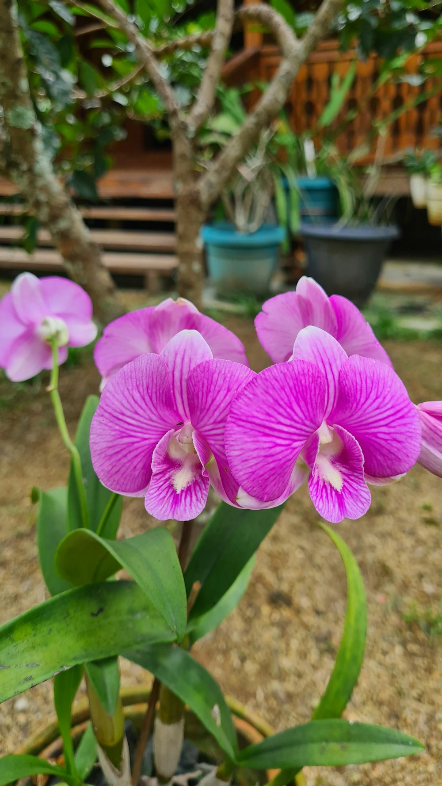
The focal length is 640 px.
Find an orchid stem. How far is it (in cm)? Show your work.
Pixel: (67, 437)
Edge pixels: (52, 341), (88, 528)
Apparent size = √((88 - 52)² + (528 - 341)²) = 190 px
Real size ≈ 8.6 cm
Distance = focal length × real size / apparent size = 640 × 8.6 / 190 = 29.0 cm
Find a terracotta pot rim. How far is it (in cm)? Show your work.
Pixel: (141, 703)
Edge pixels: (18, 750), (266, 722)
Apparent size = √((266 - 18)² + (750 - 722)²) = 250 px
Real size ≈ 13.3 cm
Distance = focal length × real size / apparent size = 640 × 13.3 / 250 = 34.0 cm
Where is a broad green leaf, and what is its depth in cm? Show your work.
Pixel: (348, 638)
Edge pixels: (337, 717), (341, 538)
Apparent size = √((341 - 337)² + (717 - 538)²) = 179 px
Real size ≈ 8.2 cm
Distance = focal length × real size / apparent size = 640 × 8.2 / 179 = 29.3 cm
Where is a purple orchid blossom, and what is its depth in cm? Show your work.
Pixel: (321, 429)
Edge pixels: (227, 453), (413, 406)
Apparent size = √((413 - 227)² + (453 - 406)²) = 192 px
Real size ≈ 6.1 cm
Distance = focal length × real size / apparent size = 640 × 6.1 / 192 = 20.3 cm
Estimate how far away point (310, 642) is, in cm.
48.3
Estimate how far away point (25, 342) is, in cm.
32.9
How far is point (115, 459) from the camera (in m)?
0.22
